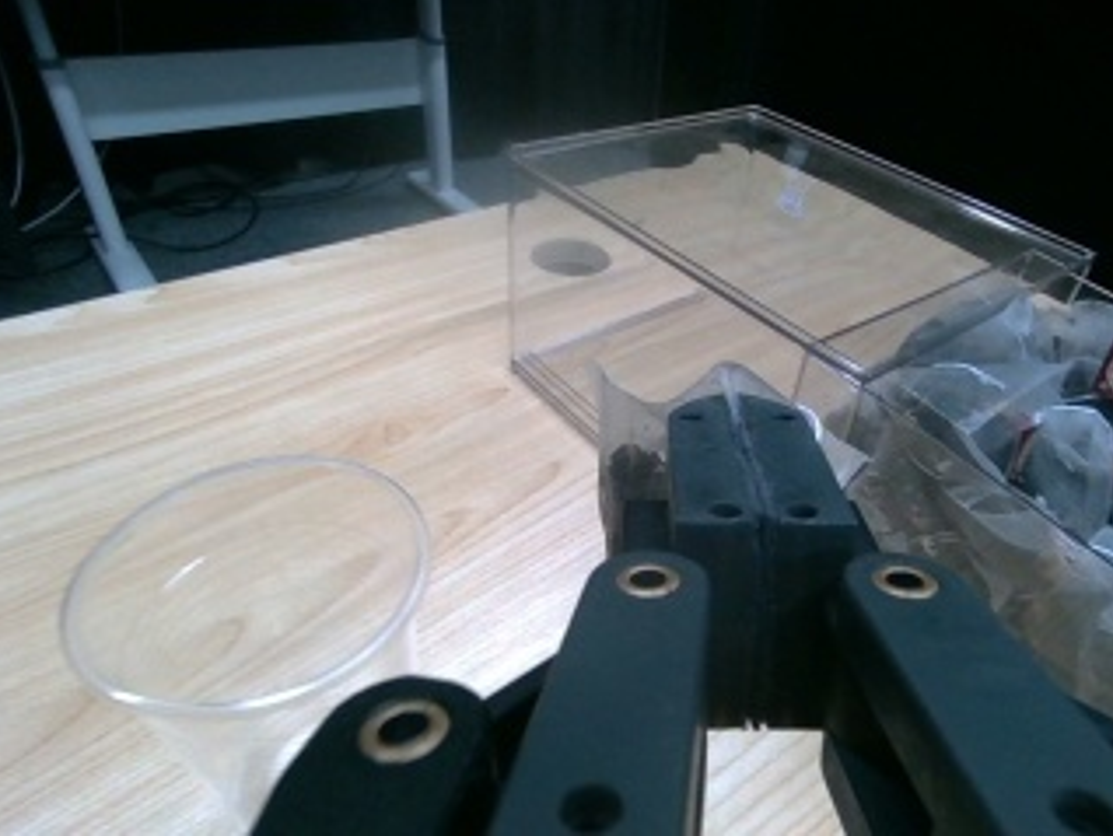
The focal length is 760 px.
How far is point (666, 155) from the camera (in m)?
0.366
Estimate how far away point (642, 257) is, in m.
0.271
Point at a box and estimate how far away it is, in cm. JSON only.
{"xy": [719, 236], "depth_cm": 43.2}
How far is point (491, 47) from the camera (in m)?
1.905
